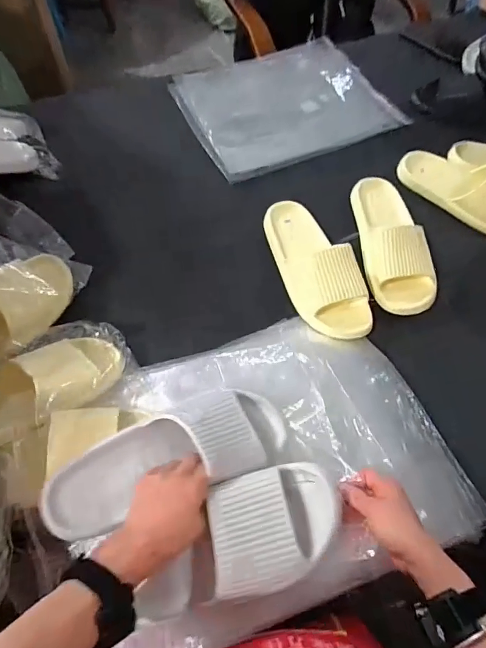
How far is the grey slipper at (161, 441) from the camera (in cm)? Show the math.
Edge pixels: (40, 513), (278, 414)
True size across the view ≈ 29.2 cm
Size in the image = √((278 - 40)² + (513 - 414)²) = 258 px
Focal length ≈ 420 px
Depth = focal length × true size / size in the image = 420 × 29.2 / 258 = 47.5 cm
